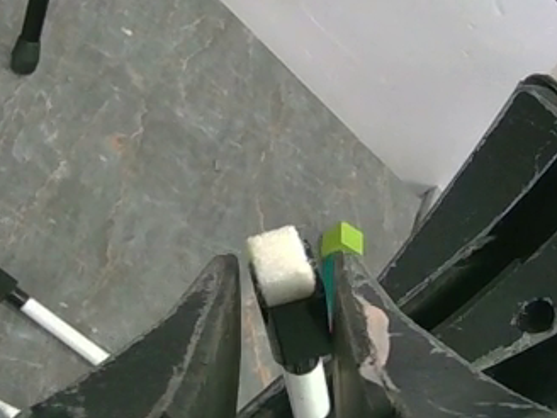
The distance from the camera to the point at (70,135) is 515 mm.
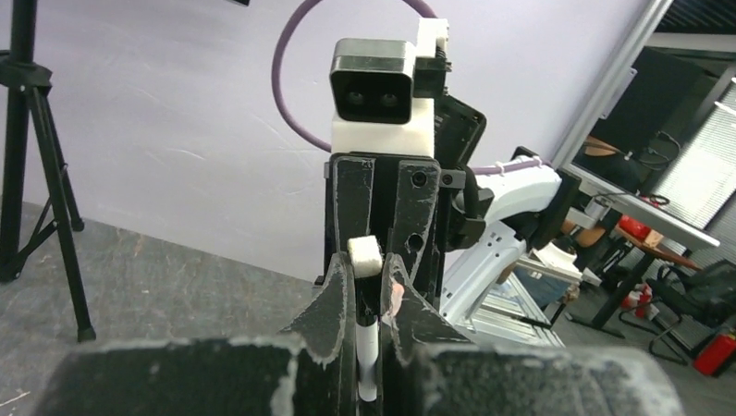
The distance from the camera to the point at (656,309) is 3717 mm.
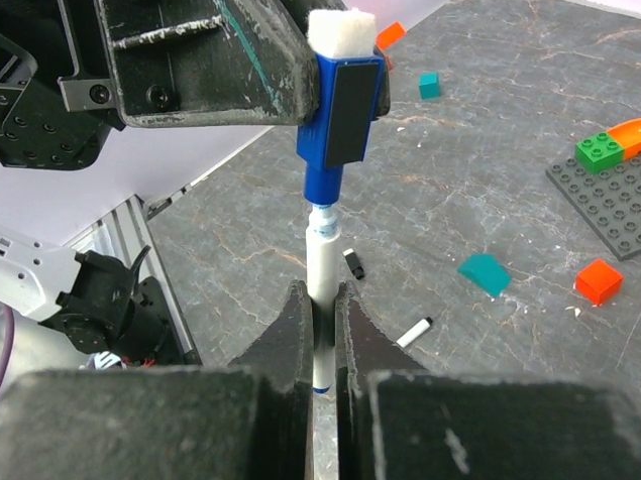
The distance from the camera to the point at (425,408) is 32 mm.
